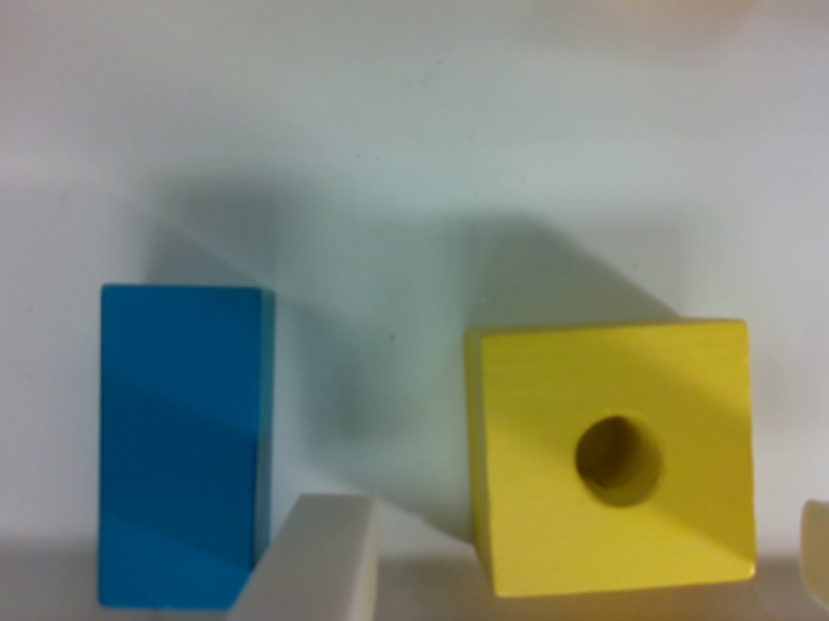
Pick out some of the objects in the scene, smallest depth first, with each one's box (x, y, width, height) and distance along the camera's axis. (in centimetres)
1. blue rectangular block: [98, 285, 177, 323], 14.6 cm
2. yellow wooden block: [466, 321, 290, 277], 17.1 cm

